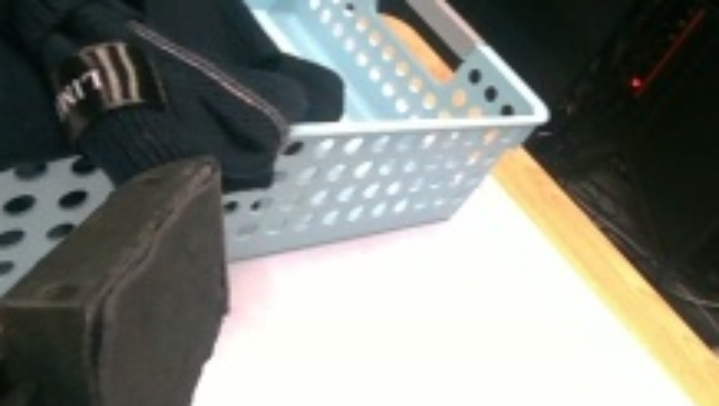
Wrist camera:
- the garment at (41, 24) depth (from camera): 17 centimetres.
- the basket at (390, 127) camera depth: 28 centimetres.
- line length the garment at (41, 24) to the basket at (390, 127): 14 centimetres.
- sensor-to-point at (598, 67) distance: 179 centimetres.
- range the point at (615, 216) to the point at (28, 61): 182 centimetres.
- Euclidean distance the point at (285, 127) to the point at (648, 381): 27 centimetres.
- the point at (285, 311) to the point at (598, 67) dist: 166 centimetres.
